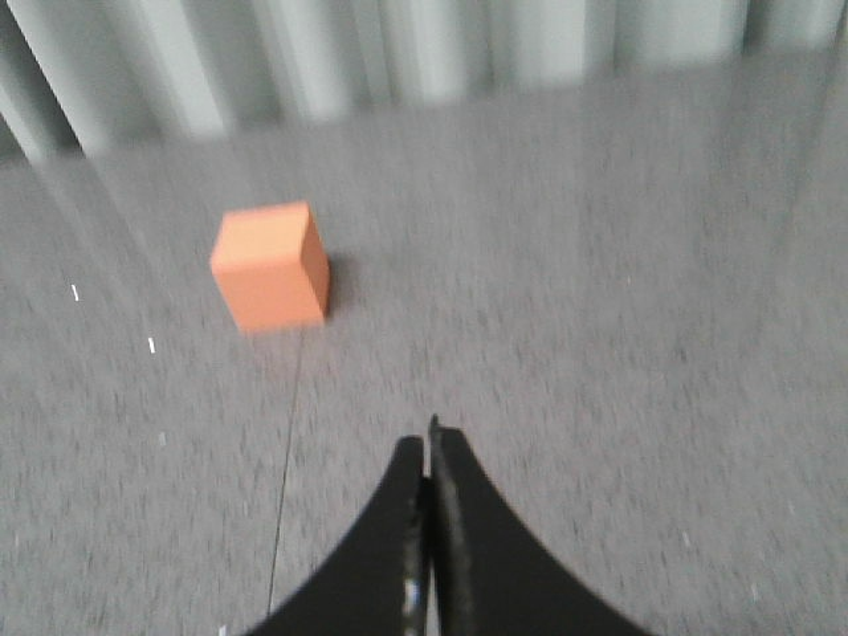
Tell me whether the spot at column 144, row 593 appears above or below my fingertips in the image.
The spot at column 144, row 593 appears below the fingertips in the image.

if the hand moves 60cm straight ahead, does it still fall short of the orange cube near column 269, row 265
no

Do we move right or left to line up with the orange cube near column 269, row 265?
Relative to the gripper, the orange cube near column 269, row 265 is on the left.

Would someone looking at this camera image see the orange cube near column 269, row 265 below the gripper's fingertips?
No.

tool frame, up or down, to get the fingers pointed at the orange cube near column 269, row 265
For pointing at the orange cube near column 269, row 265, the required vertical shift in the gripper's frame is down.

